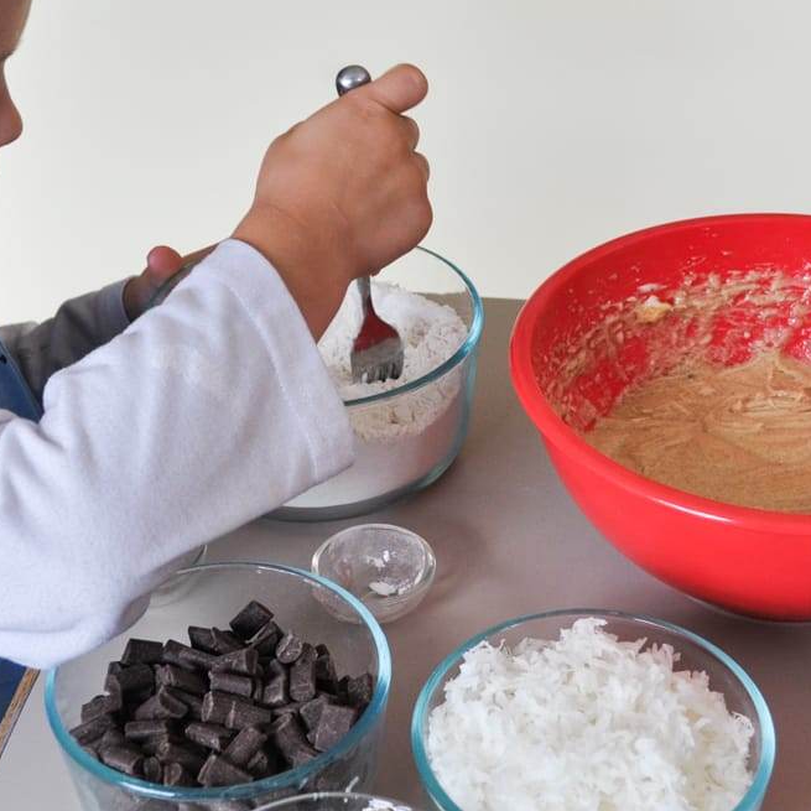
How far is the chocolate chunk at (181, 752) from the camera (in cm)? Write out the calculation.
Endpoints: (151, 744), (206, 759)
Physical size ≈ 2.6 cm
Apparent size = √((206 - 151)² + (759 - 744)²) = 57 px
Focal length ≈ 1540 px
Distance from the camera = focal length · physical size / apparent size = 1540 · 2.6 / 57 = 70.2 cm
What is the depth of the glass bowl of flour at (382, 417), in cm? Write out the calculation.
Endpoints: (438, 252), (325, 520)
Physical size ≈ 17.7 cm
Apparent size = √((438 - 325)² + (520 - 252)²) = 291 px
Distance from the camera = focal length · physical size / apparent size = 1540 · 17.7 / 291 = 93.7 cm
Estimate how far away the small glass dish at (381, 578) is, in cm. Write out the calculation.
Endpoints: (329, 537), (420, 602)
Physical size ≈ 6.4 cm
Apparent size = √((420 - 329)² + (602 - 537)²) = 112 px
Distance from the camera = focal length · physical size / apparent size = 1540 · 6.4 / 112 = 88.0 cm
